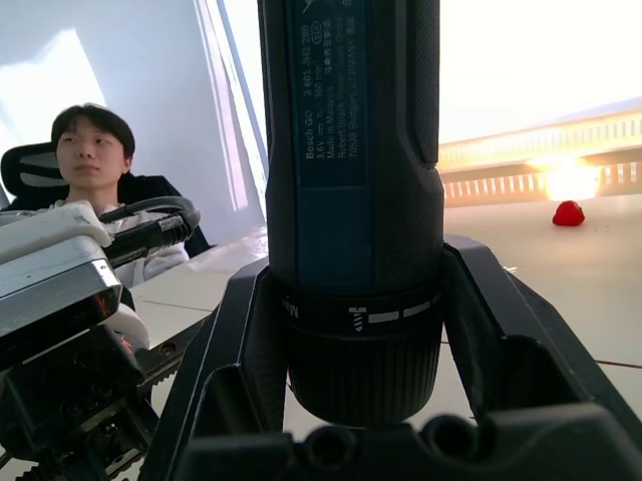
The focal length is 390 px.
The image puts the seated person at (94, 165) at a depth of 91.8 centimeters.
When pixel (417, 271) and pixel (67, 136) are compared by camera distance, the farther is pixel (67, 136).
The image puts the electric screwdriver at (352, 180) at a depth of 6.9 centimeters.
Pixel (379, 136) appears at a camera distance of 6.7 centimeters.
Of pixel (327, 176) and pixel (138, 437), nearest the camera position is pixel (327, 176).
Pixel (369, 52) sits 6.4 centimeters from the camera.
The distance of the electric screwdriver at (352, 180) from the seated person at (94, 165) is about 101.7 centimeters.
